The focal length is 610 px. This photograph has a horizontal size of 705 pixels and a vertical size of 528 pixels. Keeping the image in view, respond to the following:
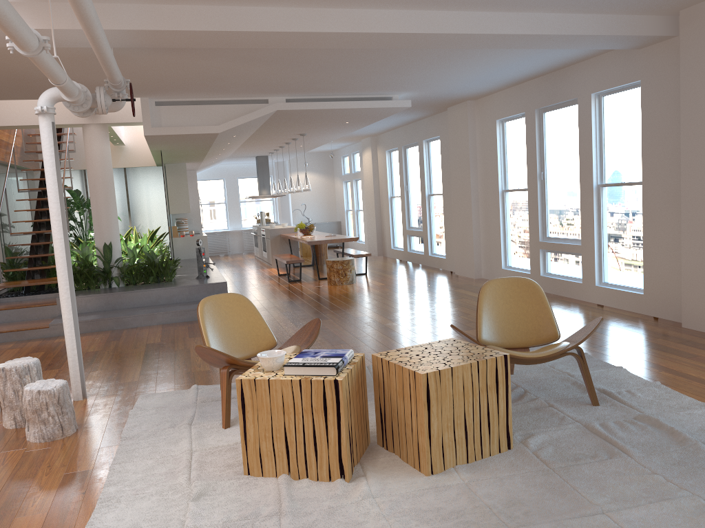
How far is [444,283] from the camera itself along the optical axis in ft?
30.1

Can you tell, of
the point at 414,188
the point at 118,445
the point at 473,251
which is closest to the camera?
the point at 118,445

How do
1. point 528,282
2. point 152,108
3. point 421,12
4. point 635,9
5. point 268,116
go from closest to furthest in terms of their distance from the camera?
point 528,282 → point 421,12 → point 635,9 → point 152,108 → point 268,116

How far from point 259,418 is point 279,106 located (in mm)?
5391

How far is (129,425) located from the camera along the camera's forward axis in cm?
395

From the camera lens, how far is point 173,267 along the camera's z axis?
882 centimetres

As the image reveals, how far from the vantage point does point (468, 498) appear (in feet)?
8.93

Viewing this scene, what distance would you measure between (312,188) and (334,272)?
8.05m

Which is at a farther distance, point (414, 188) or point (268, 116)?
point (414, 188)

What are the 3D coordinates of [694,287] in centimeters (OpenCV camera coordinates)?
(303, 20, 542)

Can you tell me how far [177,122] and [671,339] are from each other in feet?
19.2

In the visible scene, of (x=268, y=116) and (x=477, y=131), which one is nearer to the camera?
(x=268, y=116)

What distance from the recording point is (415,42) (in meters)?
5.08

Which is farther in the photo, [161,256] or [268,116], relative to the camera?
[161,256]

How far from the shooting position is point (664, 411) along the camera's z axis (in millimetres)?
3583

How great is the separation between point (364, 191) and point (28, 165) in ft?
23.9

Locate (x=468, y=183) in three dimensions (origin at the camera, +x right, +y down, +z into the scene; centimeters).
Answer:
(178, -123, 936)

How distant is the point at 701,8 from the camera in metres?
5.08

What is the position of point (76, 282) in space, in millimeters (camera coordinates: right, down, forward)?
(-3716, 255, 8227)

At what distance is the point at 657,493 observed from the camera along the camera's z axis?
2.67 m

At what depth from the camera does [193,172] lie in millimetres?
14462

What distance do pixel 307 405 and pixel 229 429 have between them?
1.03 metres

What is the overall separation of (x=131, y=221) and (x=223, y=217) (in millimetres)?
5047
